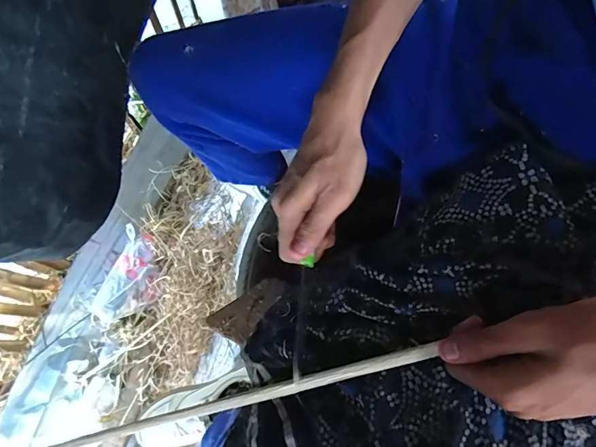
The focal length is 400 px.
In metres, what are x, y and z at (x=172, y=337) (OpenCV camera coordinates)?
(-0.296, 0.271, 0.952)

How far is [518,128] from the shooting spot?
316 mm

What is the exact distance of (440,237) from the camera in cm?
31.3

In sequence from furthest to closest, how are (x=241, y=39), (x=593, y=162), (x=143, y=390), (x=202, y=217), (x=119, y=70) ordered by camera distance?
(x=202, y=217) > (x=143, y=390) > (x=119, y=70) > (x=241, y=39) > (x=593, y=162)

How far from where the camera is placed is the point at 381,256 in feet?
1.105

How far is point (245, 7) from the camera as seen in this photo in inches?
39.27

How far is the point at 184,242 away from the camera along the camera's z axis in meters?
1.002

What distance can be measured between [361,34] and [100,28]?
0.474 metres

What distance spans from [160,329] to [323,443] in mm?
761

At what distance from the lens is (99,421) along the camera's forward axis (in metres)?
0.931

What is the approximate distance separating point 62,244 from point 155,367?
1.665ft

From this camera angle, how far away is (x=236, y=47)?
45.7 cm

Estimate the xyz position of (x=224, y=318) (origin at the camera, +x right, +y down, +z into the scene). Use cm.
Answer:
(-10.5, 13.6, 57.5)

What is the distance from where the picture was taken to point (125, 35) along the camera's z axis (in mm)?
649

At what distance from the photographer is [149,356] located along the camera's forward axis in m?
0.935

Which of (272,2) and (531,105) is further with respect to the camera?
(272,2)

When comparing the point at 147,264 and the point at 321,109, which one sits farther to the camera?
the point at 147,264

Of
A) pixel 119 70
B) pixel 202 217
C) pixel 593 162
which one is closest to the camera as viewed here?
pixel 593 162

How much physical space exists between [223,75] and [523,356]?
40.0cm

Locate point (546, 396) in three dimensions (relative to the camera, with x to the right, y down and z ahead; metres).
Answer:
(0.140, 0.098, 0.227)

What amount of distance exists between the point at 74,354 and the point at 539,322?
1030 mm

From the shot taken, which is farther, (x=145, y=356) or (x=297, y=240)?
(x=145, y=356)

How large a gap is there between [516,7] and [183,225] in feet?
2.887
